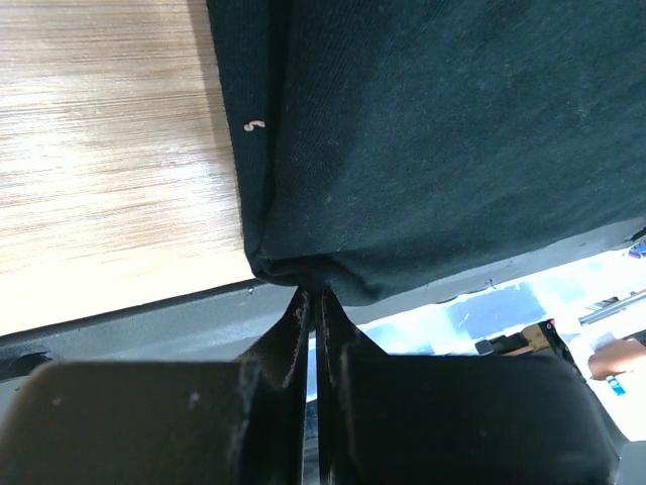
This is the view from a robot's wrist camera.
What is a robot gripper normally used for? It is used for grasping and moving objects.
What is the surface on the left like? It is a light wooden surface with visible grain.
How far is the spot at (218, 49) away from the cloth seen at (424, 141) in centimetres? 6.3 cm.
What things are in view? Dark cloth, black gripper fingers, wooden surface, part of a hand
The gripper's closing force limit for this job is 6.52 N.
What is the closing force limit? 6.52 N
